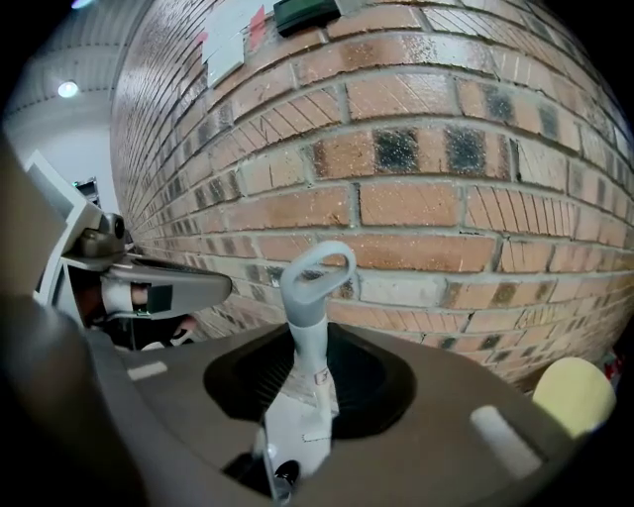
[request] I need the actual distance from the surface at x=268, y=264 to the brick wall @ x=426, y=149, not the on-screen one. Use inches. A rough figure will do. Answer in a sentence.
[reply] A string stretched from the surface at x=268, y=264 to the brick wall @ x=426, y=149 would measure 11in.
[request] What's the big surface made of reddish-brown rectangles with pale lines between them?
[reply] A brick wall.
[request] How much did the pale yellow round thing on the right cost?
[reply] Can't tell from a photo.
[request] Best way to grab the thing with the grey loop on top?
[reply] Grip it by the loop, gently.
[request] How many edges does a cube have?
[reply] 12
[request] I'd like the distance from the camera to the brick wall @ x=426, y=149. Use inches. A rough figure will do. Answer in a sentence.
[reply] From the lens, the brick wall @ x=426, y=149 is about 5in away.
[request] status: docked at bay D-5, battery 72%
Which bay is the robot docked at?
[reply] D-5
